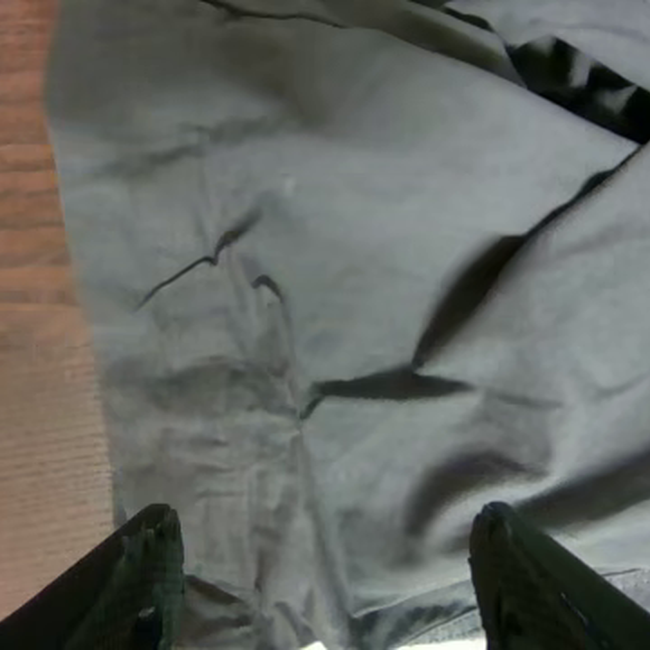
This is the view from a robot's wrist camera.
Counting only the direction the gripper points, the grey cloth located at [488, 233] is ahead of the jaw tips by 0.15 metres.
The horizontal and vertical correction to target the grey cloth located at [488, 233] is 0.06 metres right and 0.01 metres up.
